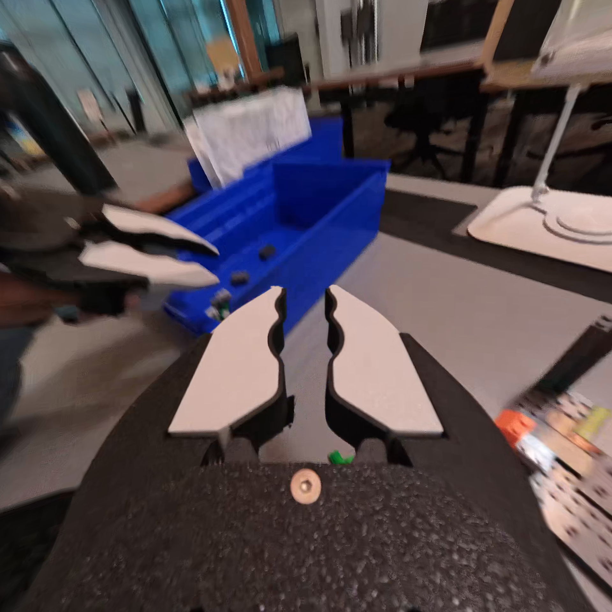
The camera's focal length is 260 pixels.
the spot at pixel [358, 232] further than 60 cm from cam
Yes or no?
No
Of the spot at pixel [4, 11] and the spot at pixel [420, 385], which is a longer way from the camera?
spot at pixel [4, 11]
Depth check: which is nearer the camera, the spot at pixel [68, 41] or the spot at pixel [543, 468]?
spot at pixel [543, 468]
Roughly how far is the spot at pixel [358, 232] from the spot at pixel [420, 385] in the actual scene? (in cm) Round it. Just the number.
28
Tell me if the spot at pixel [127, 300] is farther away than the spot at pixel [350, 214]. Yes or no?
No
